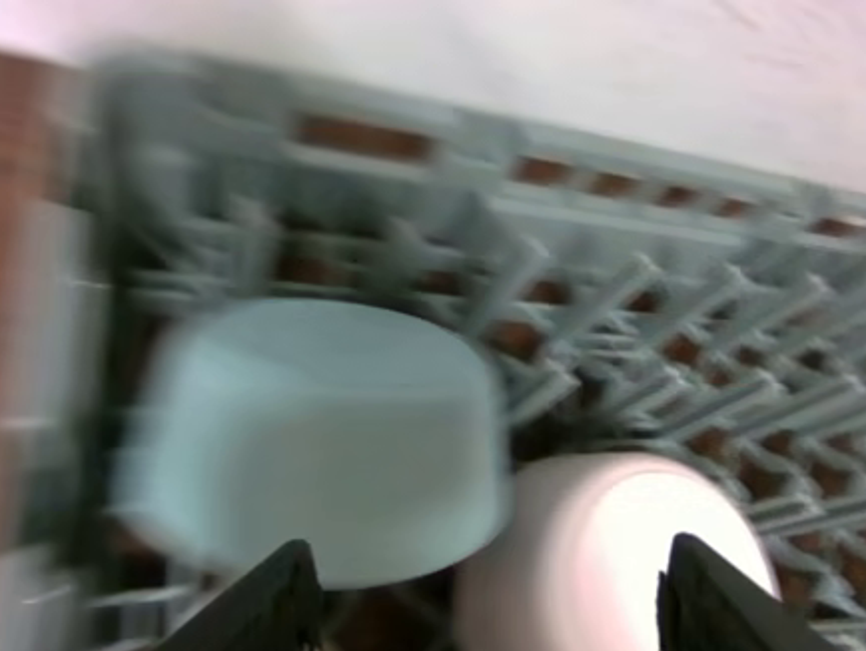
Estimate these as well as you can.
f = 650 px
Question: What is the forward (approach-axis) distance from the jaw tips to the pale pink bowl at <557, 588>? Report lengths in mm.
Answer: About 81 mm along the axis.

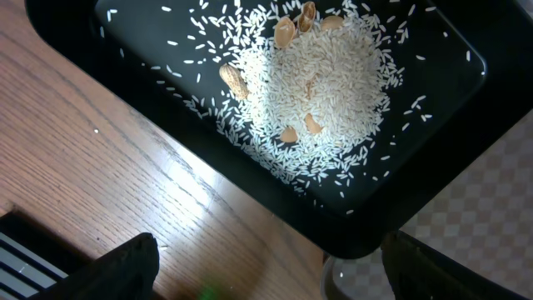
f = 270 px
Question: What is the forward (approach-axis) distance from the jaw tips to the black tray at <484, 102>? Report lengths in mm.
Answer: About 118 mm along the axis.

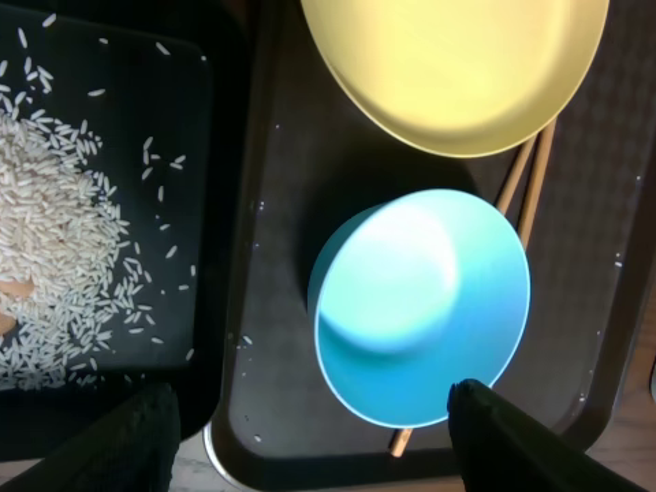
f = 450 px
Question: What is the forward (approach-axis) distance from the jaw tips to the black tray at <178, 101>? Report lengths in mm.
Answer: About 141 mm along the axis.

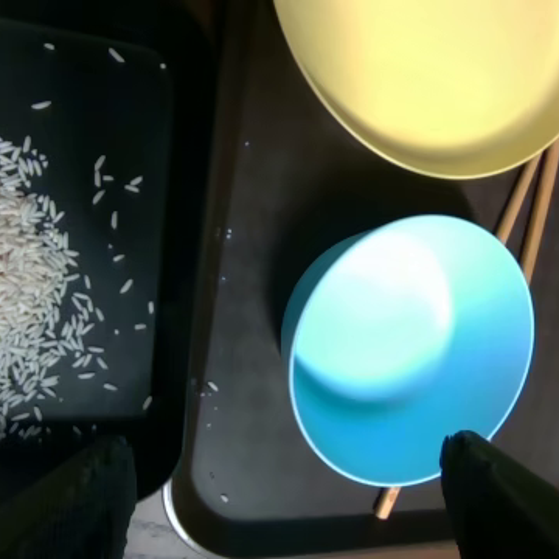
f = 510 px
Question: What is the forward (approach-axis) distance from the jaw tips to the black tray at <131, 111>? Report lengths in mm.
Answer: About 141 mm along the axis.

